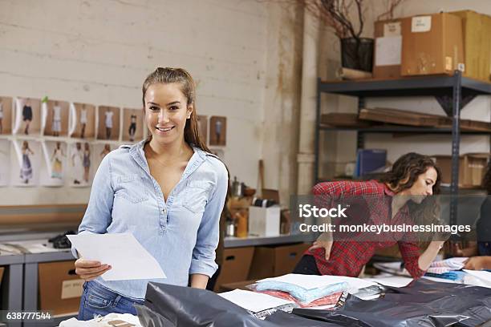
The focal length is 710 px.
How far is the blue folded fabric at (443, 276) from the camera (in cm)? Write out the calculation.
Endpoints: (424, 276), (465, 274)
Physical span ≈ 17.8 cm
Span in pixels = √((465 - 424)² + (276 - 274)²) = 41 px
Depth = focal length × physical span / span in pixels = 710 × 17.8 / 41 = 308.2 cm
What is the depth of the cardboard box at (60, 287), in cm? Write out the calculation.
Endpoints: (60, 261), (60, 314)
Physical span ≈ 29.8 cm
Span in pixels = 314 - 261 = 53 px
Depth = focal length × physical span / span in pixels = 710 × 29.8 / 53 = 399.2 cm
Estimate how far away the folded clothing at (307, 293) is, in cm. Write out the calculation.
Endpoints: (255, 286), (346, 290)
Physical span ≈ 30.7 cm
Span in pixels = √((346 - 255)² + (290 - 286)²) = 91 px
Depth = focal length × physical span / span in pixels = 710 × 30.7 / 91 = 239.5 cm
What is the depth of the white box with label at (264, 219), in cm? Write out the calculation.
Endpoints: (248, 221), (280, 221)
Physical span ≈ 22.2 cm
Span in pixels = 280 - 248 = 32 px
Depth = focal length × physical span / span in pixels = 710 × 22.2 / 32 = 492.6 cm
